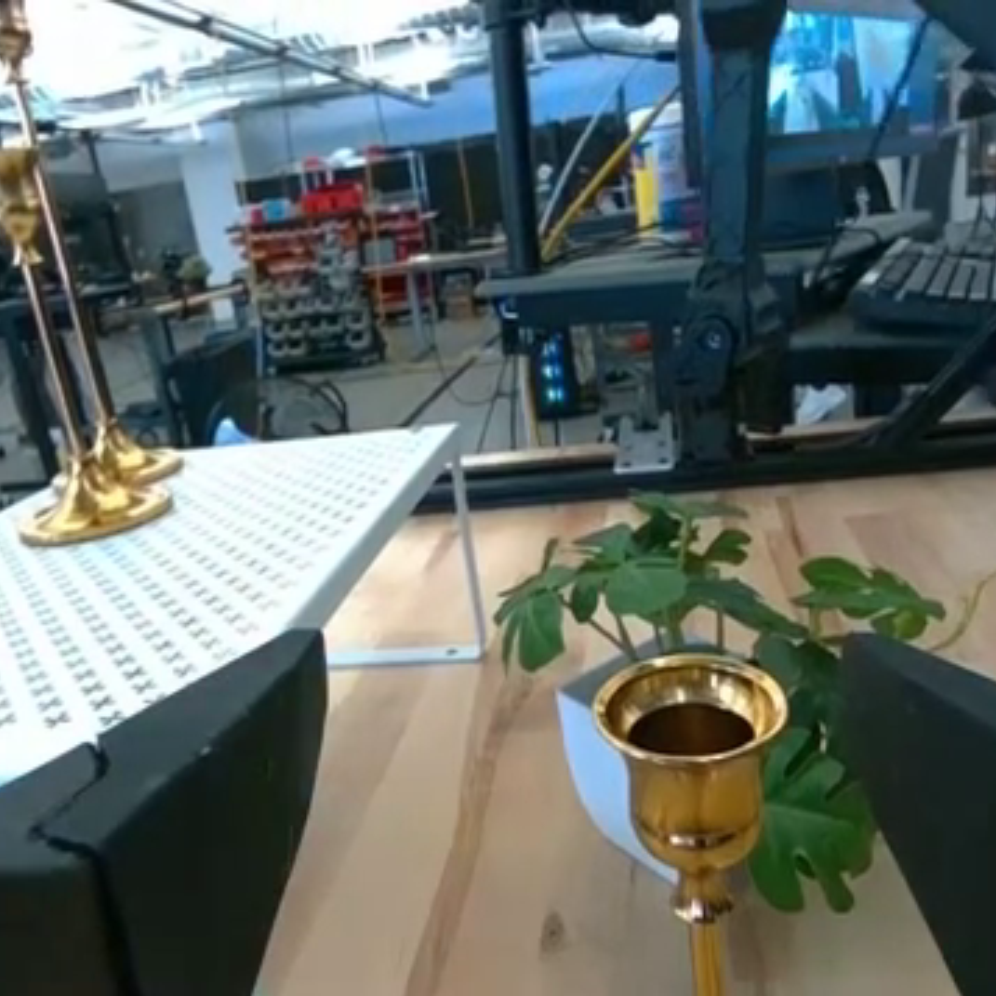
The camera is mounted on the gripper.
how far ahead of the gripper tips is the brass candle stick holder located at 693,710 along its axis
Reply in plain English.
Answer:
0.041 metres forward.
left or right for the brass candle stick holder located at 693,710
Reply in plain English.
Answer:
Should be right.
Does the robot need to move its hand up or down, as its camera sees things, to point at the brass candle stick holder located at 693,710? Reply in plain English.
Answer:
Down, in the image.
